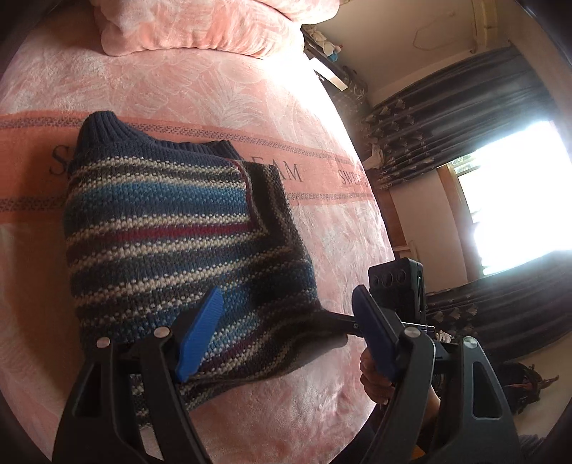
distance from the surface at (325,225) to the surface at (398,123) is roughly 2.326 metres
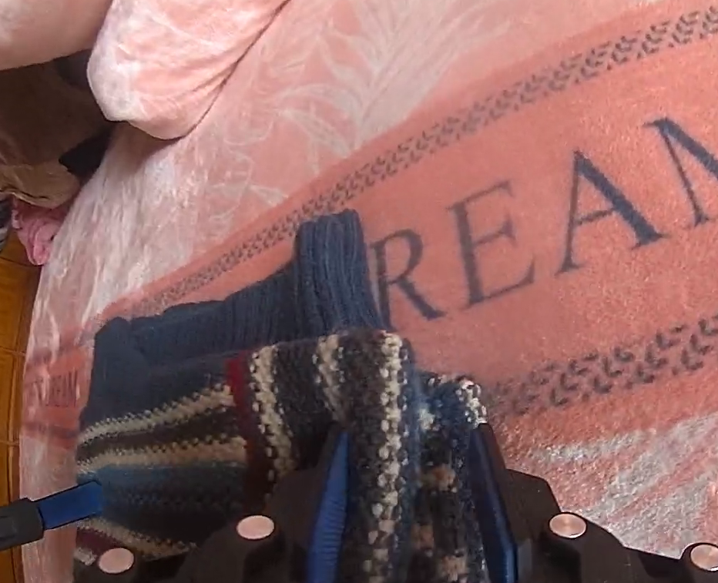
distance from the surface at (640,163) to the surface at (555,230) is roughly 0.036 metres
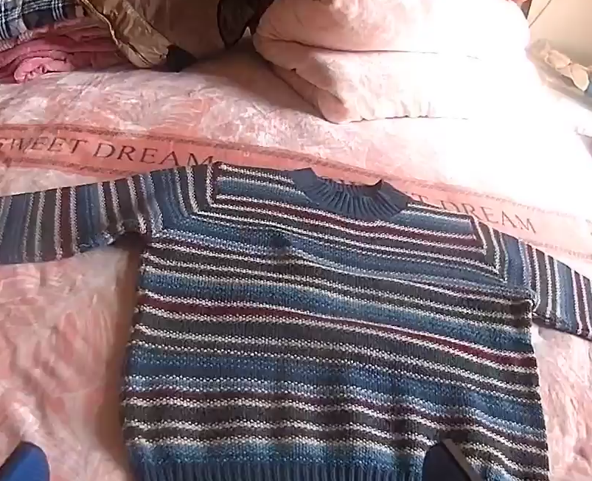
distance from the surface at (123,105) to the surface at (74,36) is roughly 0.317 metres
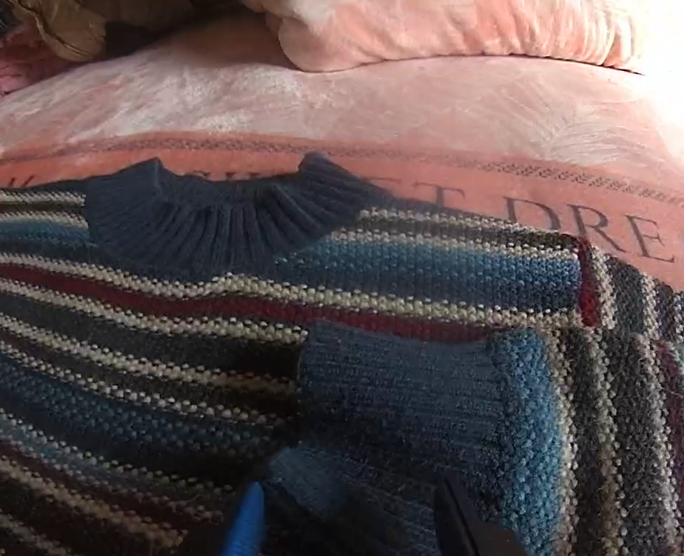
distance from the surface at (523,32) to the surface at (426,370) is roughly 0.438 metres
